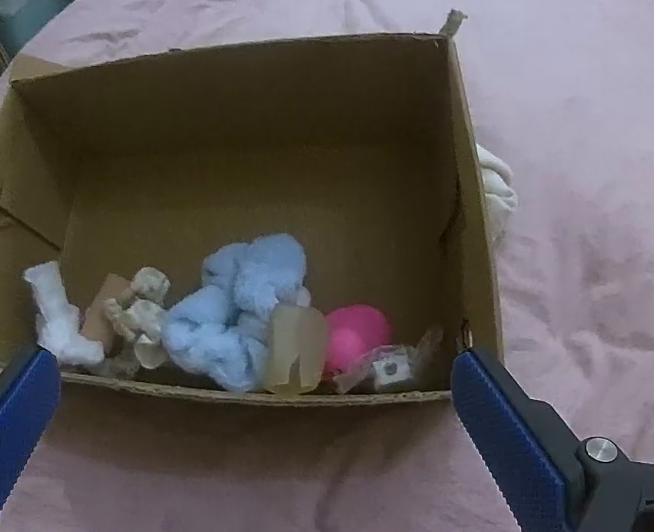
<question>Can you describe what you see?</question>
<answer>An open cardboard box sits on a pale pink cloth, holding a fluffy light blue item, a bright pink round object, a small clear packet and several whitish and beige things, with two blue gripper fingers at the bottom edges.</answer>
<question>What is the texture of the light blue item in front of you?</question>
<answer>Soft and fluffy</answer>
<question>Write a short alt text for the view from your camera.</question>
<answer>A cardboard box with a few small soft and colorful items lies on pink fabric between blue gripper fingers.</answer>
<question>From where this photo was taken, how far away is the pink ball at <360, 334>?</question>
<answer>About 0.25 m.</answer>
